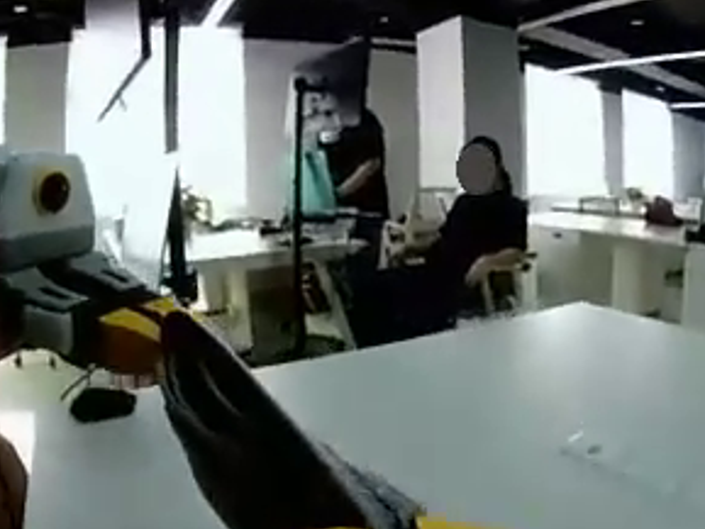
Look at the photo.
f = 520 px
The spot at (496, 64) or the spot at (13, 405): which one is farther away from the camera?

That's the spot at (496, 64).

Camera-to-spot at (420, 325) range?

Estimated at 7.8 feet.

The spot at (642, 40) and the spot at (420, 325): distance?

Around 14.6 feet, point to point.

